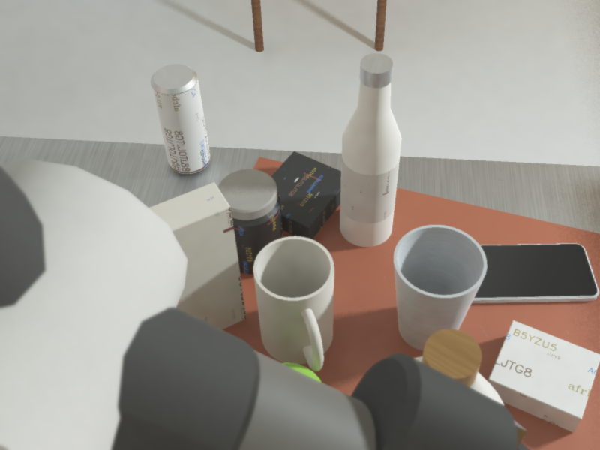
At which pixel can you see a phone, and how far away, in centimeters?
(536, 274), 79.6 centimeters

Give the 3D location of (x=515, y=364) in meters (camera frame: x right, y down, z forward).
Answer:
(0.204, 0.132, 0.702)

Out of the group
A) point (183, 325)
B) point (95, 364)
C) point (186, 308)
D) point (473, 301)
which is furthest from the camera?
point (473, 301)

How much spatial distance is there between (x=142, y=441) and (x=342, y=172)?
0.571m

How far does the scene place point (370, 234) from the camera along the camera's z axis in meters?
0.820

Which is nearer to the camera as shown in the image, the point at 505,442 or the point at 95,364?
the point at 95,364

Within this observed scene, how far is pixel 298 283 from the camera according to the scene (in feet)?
2.483

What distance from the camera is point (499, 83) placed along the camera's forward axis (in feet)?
7.316

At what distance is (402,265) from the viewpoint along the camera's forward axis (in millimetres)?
718

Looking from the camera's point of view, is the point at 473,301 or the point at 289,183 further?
the point at 289,183

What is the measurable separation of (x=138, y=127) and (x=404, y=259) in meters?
1.564

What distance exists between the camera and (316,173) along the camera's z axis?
2.875 ft

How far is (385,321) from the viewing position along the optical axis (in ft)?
2.531

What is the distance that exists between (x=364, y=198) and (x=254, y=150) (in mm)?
223

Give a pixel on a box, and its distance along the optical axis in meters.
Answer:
[544,375], 0.694 meters

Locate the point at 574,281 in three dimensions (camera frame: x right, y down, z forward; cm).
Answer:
(29.1, 6.0, 78.8)

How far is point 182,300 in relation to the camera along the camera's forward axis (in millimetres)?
702

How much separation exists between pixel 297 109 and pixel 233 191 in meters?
1.458

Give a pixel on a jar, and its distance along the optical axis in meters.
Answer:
(253, 213), 0.738 meters

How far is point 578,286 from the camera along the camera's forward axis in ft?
2.571
